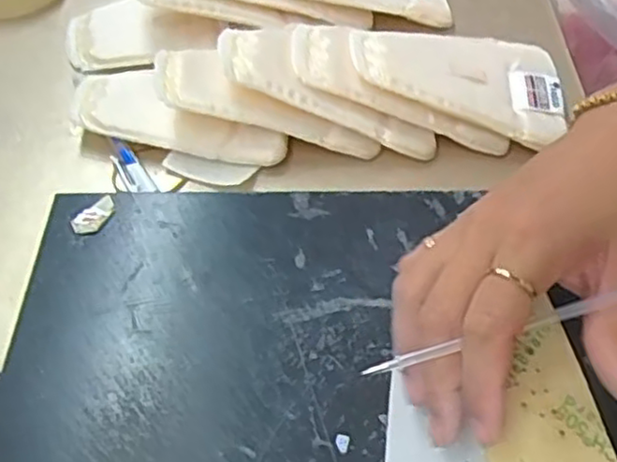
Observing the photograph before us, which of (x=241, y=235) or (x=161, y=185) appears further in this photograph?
(x=161, y=185)

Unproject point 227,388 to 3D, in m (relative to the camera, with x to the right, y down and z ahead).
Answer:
(-0.037, 0.071, 0.309)

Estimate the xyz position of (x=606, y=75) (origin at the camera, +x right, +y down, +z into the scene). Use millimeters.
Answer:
(284, -148, 658)

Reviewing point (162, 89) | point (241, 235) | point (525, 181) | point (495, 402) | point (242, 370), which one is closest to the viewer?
point (495, 402)

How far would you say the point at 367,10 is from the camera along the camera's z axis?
0.485 meters

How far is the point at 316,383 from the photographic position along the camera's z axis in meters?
0.311

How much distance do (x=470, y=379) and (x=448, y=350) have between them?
1.7 centimetres

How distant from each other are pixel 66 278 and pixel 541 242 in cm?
22.9

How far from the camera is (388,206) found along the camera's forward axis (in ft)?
1.225

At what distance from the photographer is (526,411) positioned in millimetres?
276

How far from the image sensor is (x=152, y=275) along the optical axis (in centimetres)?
34.7

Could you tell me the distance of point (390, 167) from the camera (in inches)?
16.65

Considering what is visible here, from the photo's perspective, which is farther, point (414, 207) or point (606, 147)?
point (414, 207)

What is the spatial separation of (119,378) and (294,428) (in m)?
0.084

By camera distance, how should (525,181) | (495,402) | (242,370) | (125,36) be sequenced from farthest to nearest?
1. (125,36)
2. (242,370)
3. (525,181)
4. (495,402)

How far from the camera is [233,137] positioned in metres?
0.417

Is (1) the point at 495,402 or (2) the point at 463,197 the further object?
(2) the point at 463,197

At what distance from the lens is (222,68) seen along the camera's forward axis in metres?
0.406

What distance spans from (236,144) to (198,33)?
12.6 centimetres

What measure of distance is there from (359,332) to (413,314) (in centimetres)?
5.7

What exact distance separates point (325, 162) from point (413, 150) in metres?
0.053

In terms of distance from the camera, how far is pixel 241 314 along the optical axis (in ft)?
1.095

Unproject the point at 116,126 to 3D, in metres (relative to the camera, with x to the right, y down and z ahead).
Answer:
(-0.118, -0.064, 0.422)
